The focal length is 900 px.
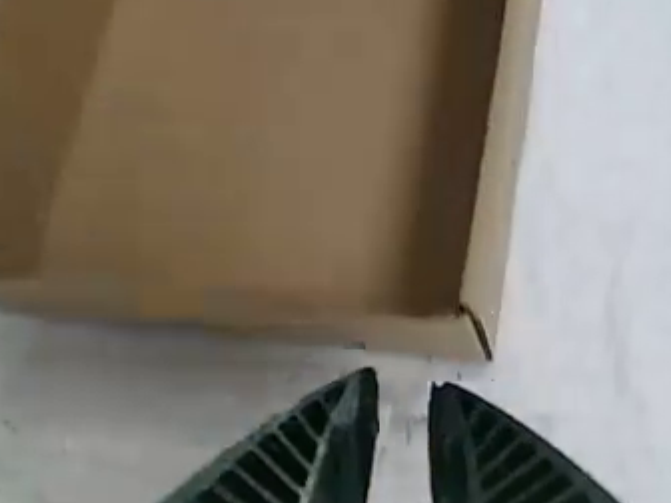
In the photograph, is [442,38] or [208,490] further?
[442,38]

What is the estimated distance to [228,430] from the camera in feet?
0.871

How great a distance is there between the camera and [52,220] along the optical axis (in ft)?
1.043

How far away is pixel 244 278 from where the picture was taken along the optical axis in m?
0.288

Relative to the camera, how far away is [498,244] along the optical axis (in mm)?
242

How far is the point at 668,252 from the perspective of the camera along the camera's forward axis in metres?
0.264

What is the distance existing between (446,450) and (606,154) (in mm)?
181

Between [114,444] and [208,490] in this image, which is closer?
[208,490]

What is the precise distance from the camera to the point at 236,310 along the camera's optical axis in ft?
0.788

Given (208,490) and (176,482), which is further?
(176,482)

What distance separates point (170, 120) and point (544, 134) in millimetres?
131

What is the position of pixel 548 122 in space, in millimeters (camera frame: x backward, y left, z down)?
(-286, -68, -42)

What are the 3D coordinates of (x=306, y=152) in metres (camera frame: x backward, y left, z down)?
(-0.308, 0.010, -0.033)

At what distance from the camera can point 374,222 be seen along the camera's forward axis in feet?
0.950

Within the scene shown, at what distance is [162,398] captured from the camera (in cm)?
27.3

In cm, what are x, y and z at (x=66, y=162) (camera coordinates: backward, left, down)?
(-32.8, 9.2, -3.0)

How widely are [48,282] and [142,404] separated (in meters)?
0.049

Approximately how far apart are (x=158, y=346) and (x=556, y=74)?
0.153 meters

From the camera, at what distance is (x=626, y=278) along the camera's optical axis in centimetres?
26.3

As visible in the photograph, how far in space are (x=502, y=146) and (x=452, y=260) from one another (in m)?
0.054

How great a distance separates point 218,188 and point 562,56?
12.3 cm
